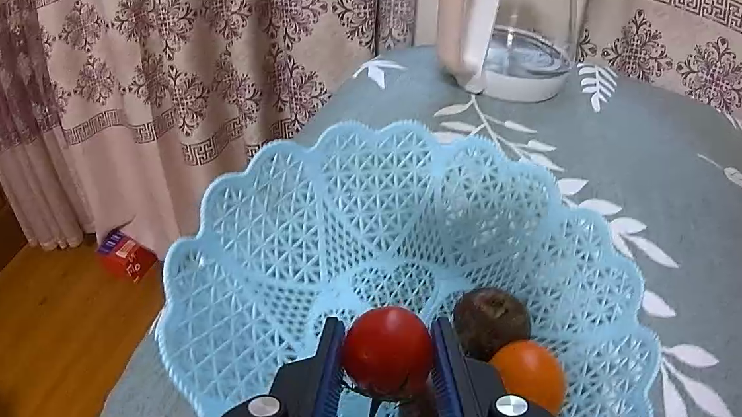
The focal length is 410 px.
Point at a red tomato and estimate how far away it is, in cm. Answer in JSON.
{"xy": [387, 349], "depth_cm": 10.6}
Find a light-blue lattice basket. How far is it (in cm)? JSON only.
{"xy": [270, 219], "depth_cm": 20.1}
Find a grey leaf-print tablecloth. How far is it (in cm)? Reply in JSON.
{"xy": [686, 166], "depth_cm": 32.7}
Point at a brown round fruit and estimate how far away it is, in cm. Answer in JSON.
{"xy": [489, 318], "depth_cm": 18.1}
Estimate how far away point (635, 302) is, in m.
0.17
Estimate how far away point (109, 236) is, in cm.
112.3
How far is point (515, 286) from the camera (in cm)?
21.8
